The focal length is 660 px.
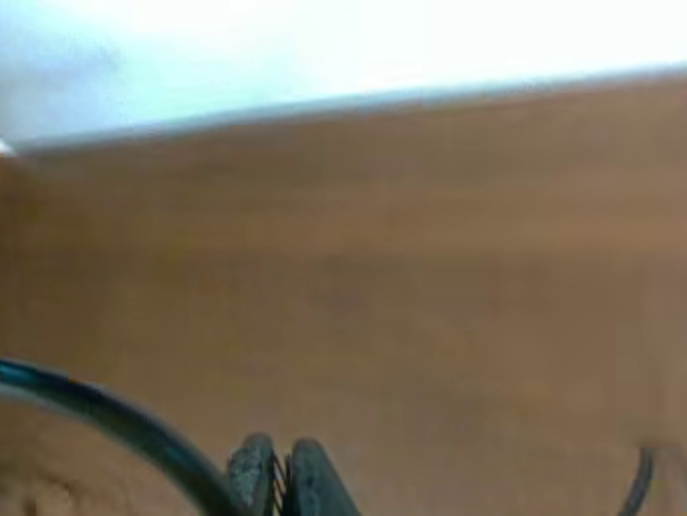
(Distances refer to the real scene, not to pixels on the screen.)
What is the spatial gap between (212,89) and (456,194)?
286 millimetres

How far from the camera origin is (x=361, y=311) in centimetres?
55.1

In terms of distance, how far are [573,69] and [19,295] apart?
687mm

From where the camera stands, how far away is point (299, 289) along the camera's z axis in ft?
1.94

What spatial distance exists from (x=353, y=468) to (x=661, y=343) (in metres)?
0.24

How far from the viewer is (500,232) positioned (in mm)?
513

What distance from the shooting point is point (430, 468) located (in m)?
0.48

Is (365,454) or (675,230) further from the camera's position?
(365,454)

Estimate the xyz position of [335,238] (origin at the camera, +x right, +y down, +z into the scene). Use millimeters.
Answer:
(-9, -18, 589)

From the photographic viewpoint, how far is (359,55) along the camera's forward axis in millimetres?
562

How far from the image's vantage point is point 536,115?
1.734 feet

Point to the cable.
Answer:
(55, 390)

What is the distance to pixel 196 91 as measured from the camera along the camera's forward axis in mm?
676

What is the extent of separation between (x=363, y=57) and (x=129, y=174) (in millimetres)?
349

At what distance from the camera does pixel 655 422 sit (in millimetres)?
424

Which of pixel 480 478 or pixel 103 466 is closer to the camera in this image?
pixel 480 478

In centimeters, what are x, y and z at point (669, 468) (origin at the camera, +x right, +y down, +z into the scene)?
(19.4, 12.6, 41.4)

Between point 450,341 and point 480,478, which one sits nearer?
point 480,478
